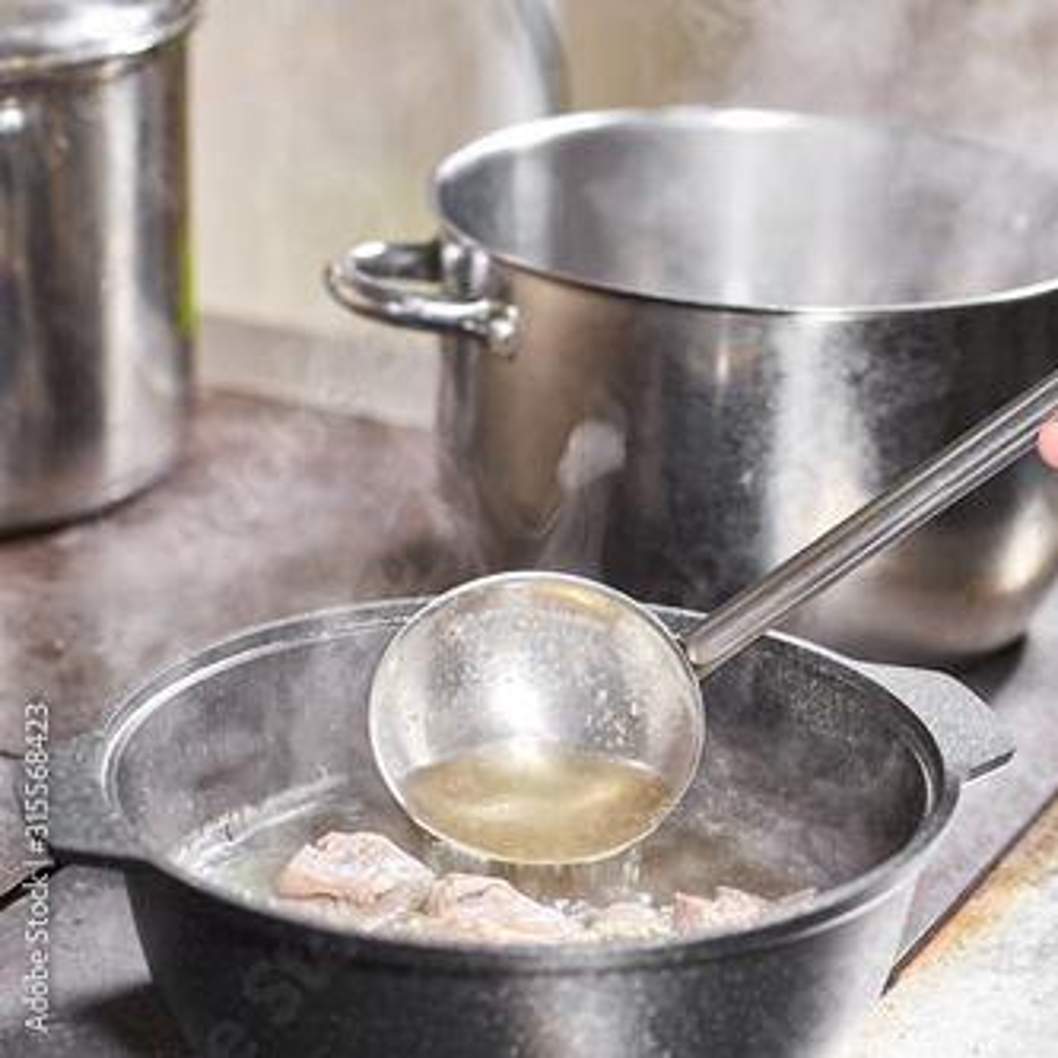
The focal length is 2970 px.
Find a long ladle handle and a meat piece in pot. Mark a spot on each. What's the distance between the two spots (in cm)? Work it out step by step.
Long ladle handle: pixel (980, 449), depth ≈ 102.3 cm
Meat piece in pot: pixel (490, 913), depth ≈ 95.4 cm
Offset in the image plane ≈ 22.1 cm
Depth offset = 102.3 − 95.4 = 6.9 cm
Straight-line distance = √(offset in the image plane² + depth offset²) = √(22.1² + 6.9²) = 23.2 cm
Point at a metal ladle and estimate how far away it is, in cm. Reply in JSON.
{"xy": [627, 684], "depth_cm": 103.6}
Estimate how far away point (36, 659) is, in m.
1.184
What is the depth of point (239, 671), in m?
0.993
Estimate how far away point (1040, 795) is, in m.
1.154
